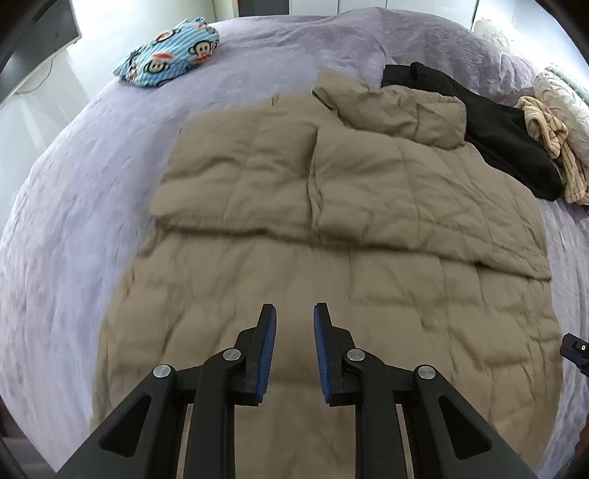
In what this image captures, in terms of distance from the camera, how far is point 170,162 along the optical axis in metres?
0.218

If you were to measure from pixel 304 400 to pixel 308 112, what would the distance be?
297 mm

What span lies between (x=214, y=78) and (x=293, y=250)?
439mm

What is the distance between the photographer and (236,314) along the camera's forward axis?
0.509 feet

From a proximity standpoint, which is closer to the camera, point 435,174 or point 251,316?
point 251,316

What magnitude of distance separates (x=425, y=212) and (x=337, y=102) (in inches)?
7.21

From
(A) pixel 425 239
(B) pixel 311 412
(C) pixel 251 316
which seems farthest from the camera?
(A) pixel 425 239

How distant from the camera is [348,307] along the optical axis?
0.523 feet

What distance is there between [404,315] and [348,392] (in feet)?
0.391

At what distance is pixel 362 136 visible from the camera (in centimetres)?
23.0

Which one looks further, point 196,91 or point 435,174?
point 196,91

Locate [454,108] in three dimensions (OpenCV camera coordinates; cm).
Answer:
(24.0, -20.1, 24.2)

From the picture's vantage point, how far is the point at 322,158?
219 mm

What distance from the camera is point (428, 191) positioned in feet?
0.655

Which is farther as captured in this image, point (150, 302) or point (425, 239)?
point (425, 239)

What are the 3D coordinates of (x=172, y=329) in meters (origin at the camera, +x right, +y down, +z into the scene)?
(-0.091, 0.066, 0.145)

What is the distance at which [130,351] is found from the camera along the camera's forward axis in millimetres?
129

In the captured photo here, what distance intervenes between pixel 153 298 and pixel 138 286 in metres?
0.022

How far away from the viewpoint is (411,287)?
168mm

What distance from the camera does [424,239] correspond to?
0.614 ft

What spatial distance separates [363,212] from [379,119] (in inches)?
5.92

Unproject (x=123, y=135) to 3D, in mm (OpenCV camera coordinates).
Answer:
(-310, -194, 300)

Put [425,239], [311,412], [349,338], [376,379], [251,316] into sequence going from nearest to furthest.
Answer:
1. [376,379]
2. [349,338]
3. [311,412]
4. [251,316]
5. [425,239]
